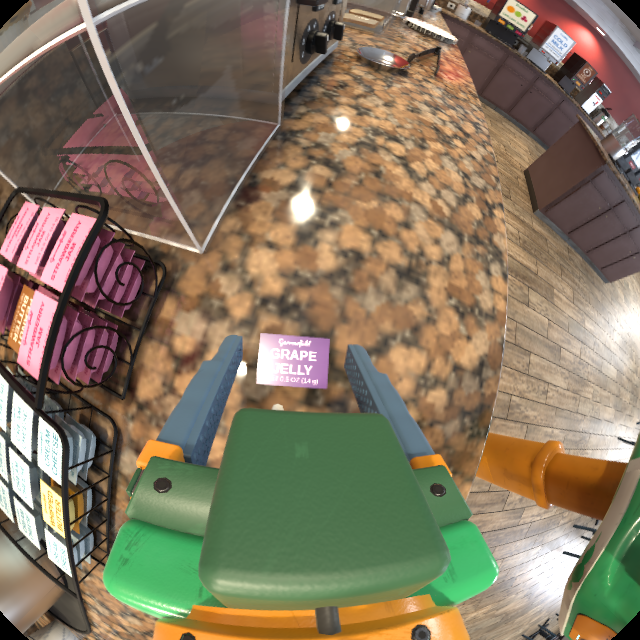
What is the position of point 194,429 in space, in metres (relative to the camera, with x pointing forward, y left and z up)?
(0.077, 0.043, -0.038)

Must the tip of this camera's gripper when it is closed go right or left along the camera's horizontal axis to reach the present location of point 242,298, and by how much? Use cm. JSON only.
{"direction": "left", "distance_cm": 4.6}

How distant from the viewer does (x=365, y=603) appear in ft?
0.067

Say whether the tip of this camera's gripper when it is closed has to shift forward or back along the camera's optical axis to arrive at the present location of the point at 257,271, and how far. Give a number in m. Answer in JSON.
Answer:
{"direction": "forward", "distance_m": 0.042}

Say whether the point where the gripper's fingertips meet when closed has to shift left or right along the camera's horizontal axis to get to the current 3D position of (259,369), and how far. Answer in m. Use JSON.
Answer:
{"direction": "left", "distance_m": 0.026}

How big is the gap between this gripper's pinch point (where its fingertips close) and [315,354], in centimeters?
2.3

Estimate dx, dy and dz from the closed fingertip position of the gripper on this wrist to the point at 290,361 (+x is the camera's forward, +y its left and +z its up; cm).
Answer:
(1.5, 0.4, -0.9)

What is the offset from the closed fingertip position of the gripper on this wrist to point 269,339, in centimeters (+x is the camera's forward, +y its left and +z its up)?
(1.6, 2.0, 0.7)

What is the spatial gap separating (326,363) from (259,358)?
0.048m

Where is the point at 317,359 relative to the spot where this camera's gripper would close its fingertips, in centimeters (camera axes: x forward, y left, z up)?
(1.8, -1.5, -0.8)

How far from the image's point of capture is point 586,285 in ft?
5.230

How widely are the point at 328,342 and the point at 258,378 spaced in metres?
0.056

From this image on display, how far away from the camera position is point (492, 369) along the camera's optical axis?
0.223m

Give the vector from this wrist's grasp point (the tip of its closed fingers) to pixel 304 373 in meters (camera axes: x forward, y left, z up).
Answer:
(0.015, -0.005, -0.017)

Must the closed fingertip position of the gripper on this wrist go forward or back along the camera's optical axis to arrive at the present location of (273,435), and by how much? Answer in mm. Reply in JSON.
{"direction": "back", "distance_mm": 126}

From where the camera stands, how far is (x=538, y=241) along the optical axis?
153.1 centimetres

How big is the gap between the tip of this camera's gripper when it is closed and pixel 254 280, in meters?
0.076

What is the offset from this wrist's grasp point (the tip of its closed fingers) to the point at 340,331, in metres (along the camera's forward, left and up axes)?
(0.042, -0.033, 0.011)

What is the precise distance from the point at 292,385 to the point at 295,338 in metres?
0.034

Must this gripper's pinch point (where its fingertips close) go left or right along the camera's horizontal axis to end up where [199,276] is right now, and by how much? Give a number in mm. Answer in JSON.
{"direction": "left", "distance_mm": 85}
